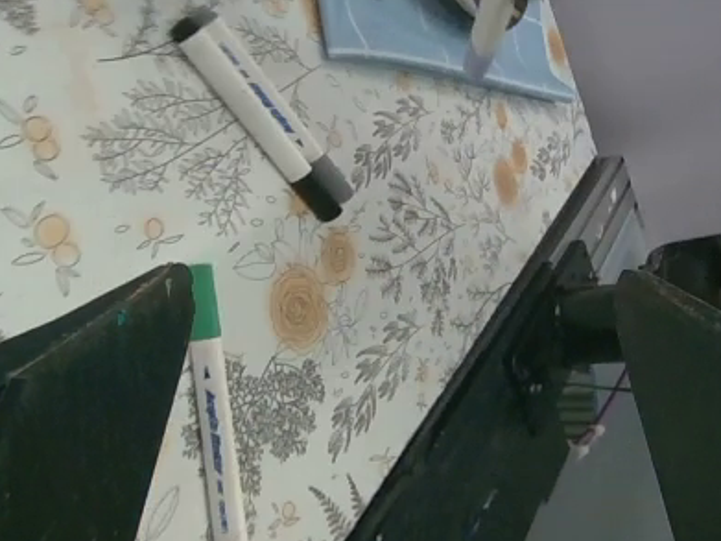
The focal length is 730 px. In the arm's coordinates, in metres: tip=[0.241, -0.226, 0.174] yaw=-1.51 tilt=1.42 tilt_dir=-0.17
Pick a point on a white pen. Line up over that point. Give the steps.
White pen: at (200, 32)
Spot straight below the gripper: (2, 361)
Gap right in the image ≈ 0.041 m
Gap up in the image ≈ 0.146 m
Image right, in the arm's axes = (cos(yaw), sin(yaw)) = (cos(-1.51), sin(-1.51)) = (0.061, -0.998)
Image up, in the arm's axes = (-sin(yaw), cos(yaw)) = (0.998, 0.061)
Move = gap right · image right + gap up · image up = 0.041 · (0.061, -0.998) + 0.146 · (0.998, 0.061) = (0.148, -0.032) m
Target = tip + move = (0.241, -0.226) + (0.148, -0.032) = (0.389, -0.258) m
Length of the move = √(0.148² + (-0.032)²) = 0.151 m
Already lined up (within 0.02 m)? 0.151 ≥ 0.02, so no
